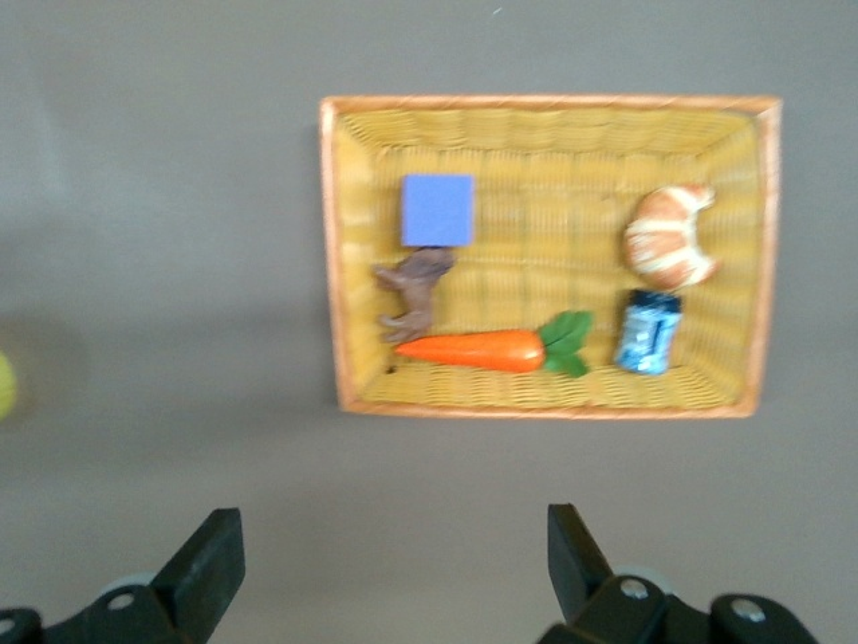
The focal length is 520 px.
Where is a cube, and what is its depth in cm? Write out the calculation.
Position in the image: (436, 200)
Opposite edges: (438, 175), (438, 246)
Span in the image = 246 - 175 = 71 px
Physical span ≈ 6.2 cm
Depth = focal length × physical span / span in the image = 520 × 6.2 / 71 = 45.4 cm
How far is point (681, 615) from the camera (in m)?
0.103
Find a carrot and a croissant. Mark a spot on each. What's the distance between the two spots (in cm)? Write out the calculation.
Carrot: at (516, 349), depth ≈ 51.2 cm
Croissant: at (662, 251), depth ≈ 48.2 cm
Offset in the image plane ≈ 16.1 cm
Depth offset = 51.2 - 48.2 = 3.0 cm
Distance = √(offset in the image plane² + depth offset²) = √(16.1² + 3.0²) = 16.4 cm
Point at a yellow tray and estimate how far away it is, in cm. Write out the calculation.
Position in the image: (561, 167)
Opposite edges: (327, 256), (774, 256)
Span in the image = 774 - 327 = 447 px
Physical span ≈ 40.0 cm
Depth = focal length × physical span / span in the image = 520 × 40.0 / 447 = 46.5 cm
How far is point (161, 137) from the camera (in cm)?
51.3
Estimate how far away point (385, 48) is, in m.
0.493
